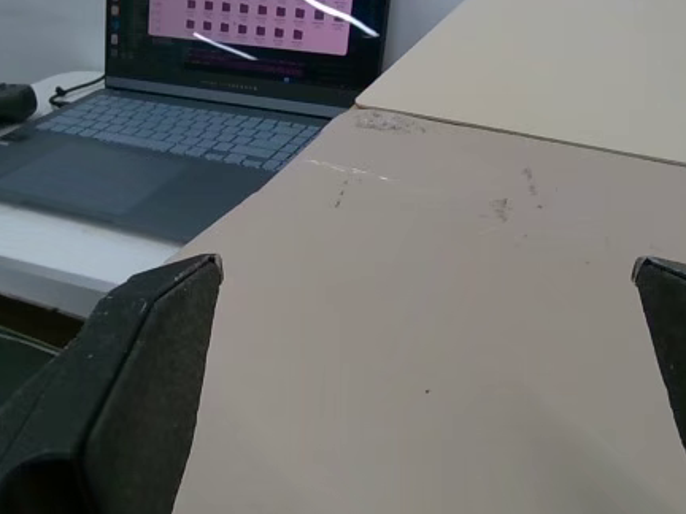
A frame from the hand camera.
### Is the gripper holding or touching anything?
No, the jaws are open with nothing between them.

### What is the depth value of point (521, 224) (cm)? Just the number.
21.2

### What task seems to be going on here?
No clear task; the gripper is open and empty.

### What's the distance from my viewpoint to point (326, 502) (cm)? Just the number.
12.1

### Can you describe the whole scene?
Two dark gripper jaws are spread open above a pale tabletop with a few scuffs and marks. An open laptop with its screen on sits on a white surface at the upper left. Another pale surface meets the tabletop at the upper right.

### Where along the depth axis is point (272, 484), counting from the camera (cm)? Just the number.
12.3

